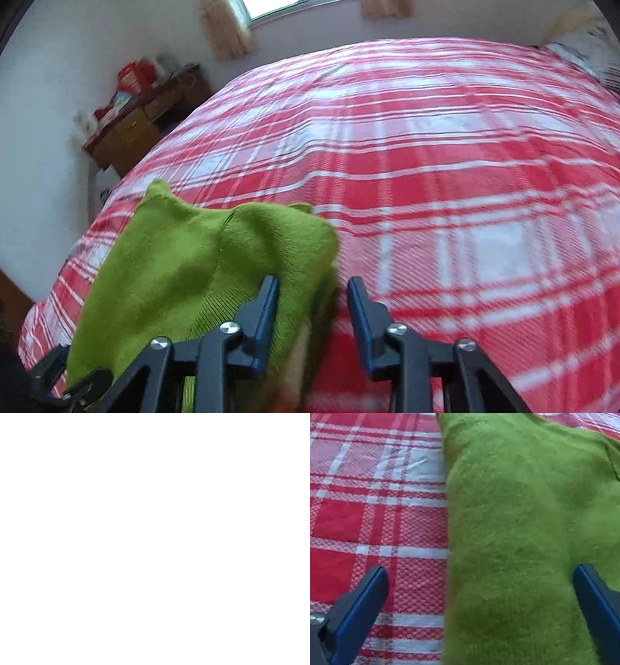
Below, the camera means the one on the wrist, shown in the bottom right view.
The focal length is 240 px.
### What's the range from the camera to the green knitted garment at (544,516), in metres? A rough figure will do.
0.11 metres

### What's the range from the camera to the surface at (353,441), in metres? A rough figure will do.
0.18 metres

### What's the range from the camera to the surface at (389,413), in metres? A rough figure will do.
0.21 metres

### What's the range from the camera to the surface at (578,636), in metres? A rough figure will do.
0.09 metres

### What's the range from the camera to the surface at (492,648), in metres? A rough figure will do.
0.08 metres

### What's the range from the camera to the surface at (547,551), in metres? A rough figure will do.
0.10 metres

